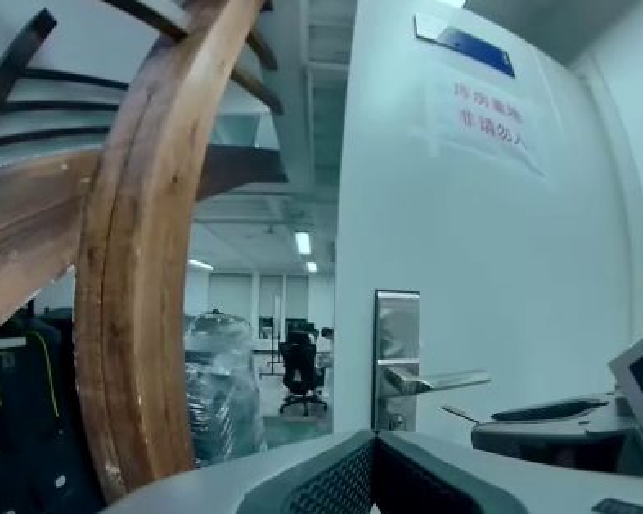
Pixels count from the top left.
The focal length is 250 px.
### How much is the distance from point (159,357) to the lock plate at (396,362)? Round it. Answer in a sentence.
The actual distance between point (159,357) and the lock plate at (396,362) is close to 39 centimeters.

### Identify the one closer to the camera: point (218,239) or the lock plate at (396,362). Answer in a sentence.
For point (218,239) versus the lock plate at (396,362), closer to the camera is the lock plate at (396,362).

### Estimate how far from the lens point (429,342) is. Round it. Answer in a sentence.
Point (429,342) has a depth from the camera of 32 centimeters.

### Is point (462,362) more than 20 centimeters from where the picture was taken? (Y/N)
Y

### How long would a straight line from point (218,239) to point (429,342) be? Round it. Answer in a sentence.
Point (218,239) and point (429,342) are 344 centimeters apart.

### In this picture, how far from the camera is point (159,357)? Round it. Answer in a sentence.
Point (159,357) lies at roughly 38 centimeters from the camera.

### What's the camera's distance to point (488,136)? Round it. Answer in a sentence.
The z-distance from the camera to point (488,136) is 41 centimeters.

### Camera distance of point (213,259)? Round it. Answer in a sentence.
The distance from the camera to point (213,259) is 338 centimeters.

